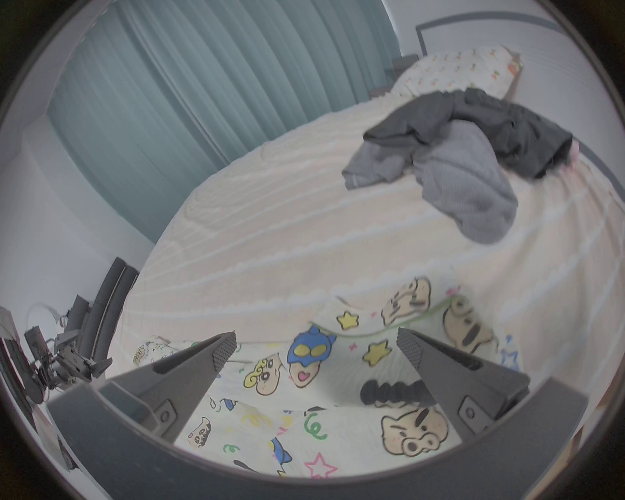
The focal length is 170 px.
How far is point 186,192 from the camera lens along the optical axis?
1.42 meters

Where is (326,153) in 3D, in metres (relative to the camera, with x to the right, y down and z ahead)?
(0.040, -0.280, 0.447)

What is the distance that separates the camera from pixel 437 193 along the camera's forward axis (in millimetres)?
187

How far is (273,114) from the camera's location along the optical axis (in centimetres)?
105.8

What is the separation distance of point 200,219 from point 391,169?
0.66 meters

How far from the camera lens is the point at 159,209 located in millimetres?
1489

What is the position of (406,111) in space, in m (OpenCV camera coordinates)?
(0.142, -0.209, 0.188)

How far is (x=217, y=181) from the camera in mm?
882

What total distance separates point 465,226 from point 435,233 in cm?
3.8

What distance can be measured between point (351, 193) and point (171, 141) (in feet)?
5.61

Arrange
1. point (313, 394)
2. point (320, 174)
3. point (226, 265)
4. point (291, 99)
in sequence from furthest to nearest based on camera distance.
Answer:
point (291, 99)
point (320, 174)
point (226, 265)
point (313, 394)

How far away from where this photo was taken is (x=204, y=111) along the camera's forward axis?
3.070 ft

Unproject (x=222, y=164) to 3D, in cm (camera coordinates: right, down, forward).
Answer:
(-79.6, -75.9, 128.5)

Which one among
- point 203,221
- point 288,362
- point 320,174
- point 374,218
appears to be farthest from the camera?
point 203,221

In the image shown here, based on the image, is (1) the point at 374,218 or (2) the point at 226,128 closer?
(1) the point at 374,218

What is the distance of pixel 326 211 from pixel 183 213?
99.9 cm

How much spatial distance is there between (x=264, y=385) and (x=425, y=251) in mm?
222

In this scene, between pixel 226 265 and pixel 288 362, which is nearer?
pixel 288 362

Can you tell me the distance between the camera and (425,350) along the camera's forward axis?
0.06 meters

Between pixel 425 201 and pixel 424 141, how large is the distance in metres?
0.09

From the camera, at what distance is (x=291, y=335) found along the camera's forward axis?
182mm

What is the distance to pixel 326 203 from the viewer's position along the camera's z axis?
11.83 inches

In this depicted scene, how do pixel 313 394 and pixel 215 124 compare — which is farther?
pixel 215 124
